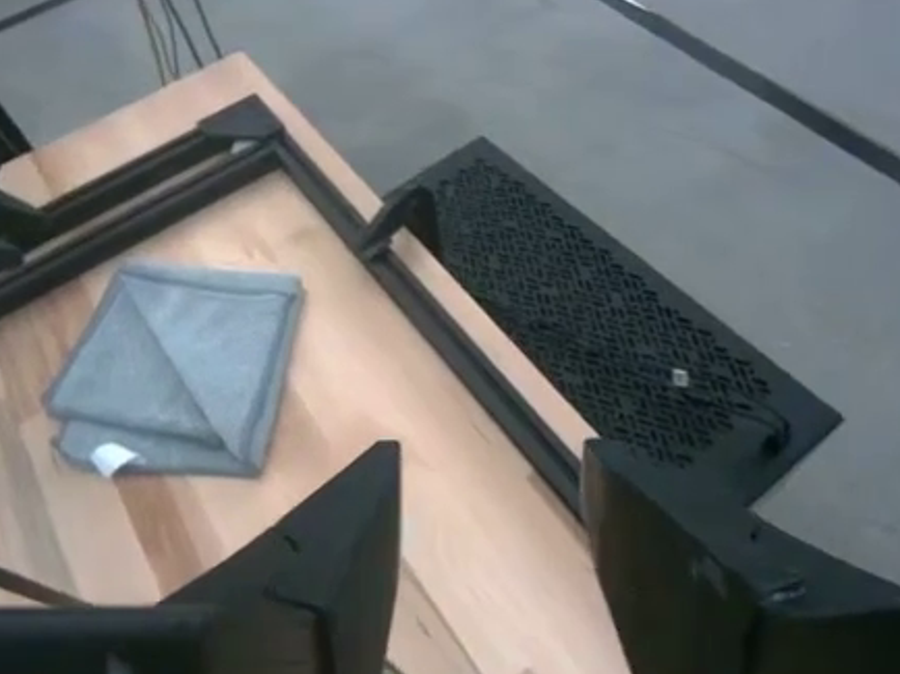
**Question:** What's the approach distance from the fingertips to the grey cloth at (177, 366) (centimeters)?
**Answer:** 33.3 cm

**Question:** I need to center on the grey cloth. Shift left or right?
**Answer:** left

